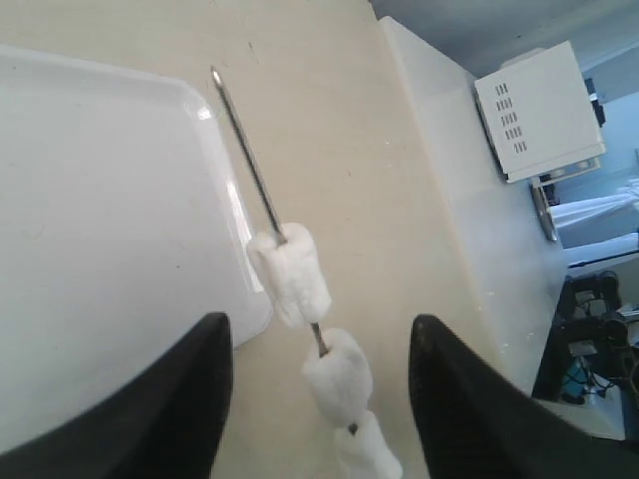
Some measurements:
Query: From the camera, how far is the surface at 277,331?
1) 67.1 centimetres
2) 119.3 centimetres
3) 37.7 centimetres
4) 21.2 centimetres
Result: 3
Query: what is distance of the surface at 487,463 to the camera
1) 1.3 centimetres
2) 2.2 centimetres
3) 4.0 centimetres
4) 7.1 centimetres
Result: 4
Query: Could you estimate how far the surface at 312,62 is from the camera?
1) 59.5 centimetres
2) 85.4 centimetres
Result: 1
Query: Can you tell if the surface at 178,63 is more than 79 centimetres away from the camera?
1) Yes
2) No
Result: 2
